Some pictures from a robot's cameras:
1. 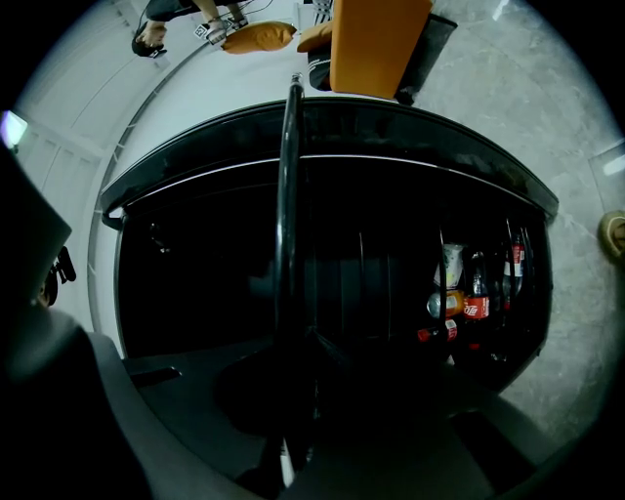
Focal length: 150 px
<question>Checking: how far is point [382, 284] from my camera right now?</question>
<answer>approximately 390 millimetres</answer>
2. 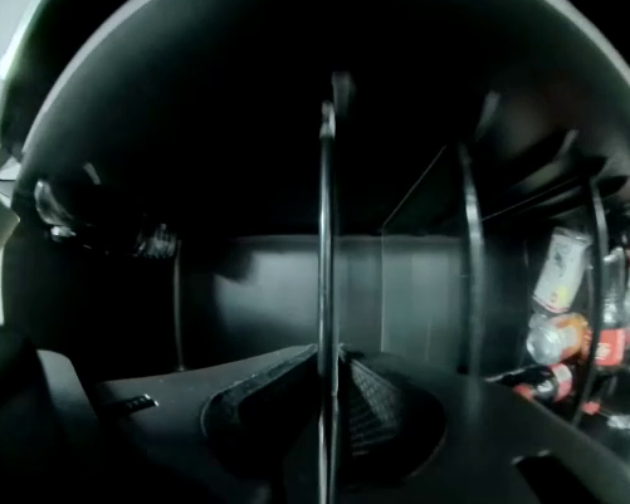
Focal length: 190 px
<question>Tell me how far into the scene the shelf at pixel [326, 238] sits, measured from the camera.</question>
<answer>approximately 92 millimetres</answer>
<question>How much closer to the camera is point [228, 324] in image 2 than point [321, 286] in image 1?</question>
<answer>96 millimetres</answer>
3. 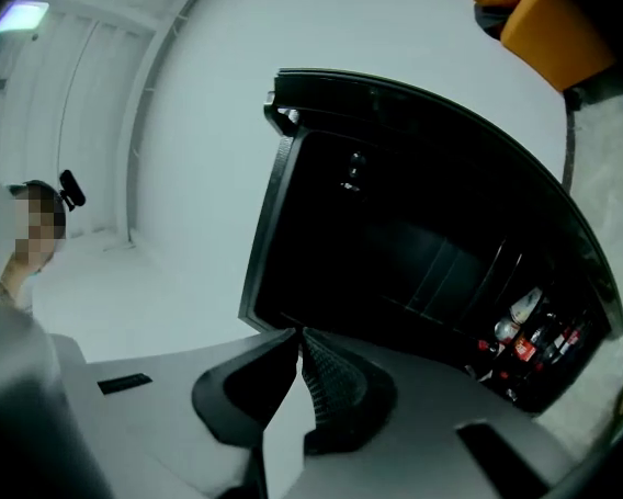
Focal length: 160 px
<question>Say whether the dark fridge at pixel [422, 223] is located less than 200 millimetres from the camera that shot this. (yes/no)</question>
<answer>no</answer>
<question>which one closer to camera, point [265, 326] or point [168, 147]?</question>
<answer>point [265, 326]</answer>
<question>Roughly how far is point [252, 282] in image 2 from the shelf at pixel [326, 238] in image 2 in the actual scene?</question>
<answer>approximately 240 millimetres</answer>
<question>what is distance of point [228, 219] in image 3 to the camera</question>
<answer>approximately 663 millimetres</answer>
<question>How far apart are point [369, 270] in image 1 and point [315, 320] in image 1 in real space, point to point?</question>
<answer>approximately 205 millimetres</answer>
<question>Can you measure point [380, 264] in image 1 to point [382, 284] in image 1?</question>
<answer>approximately 59 millimetres</answer>
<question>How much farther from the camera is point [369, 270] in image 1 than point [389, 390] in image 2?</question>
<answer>338 millimetres</answer>
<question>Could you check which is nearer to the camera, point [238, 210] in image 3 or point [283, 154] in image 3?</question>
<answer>point [283, 154] in image 3</answer>
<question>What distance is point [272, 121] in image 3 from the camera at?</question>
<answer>approximately 164 millimetres</answer>
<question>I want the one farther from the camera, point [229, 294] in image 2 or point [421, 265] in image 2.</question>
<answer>point [229, 294] in image 2</answer>
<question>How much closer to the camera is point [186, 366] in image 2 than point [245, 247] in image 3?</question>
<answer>359 millimetres</answer>
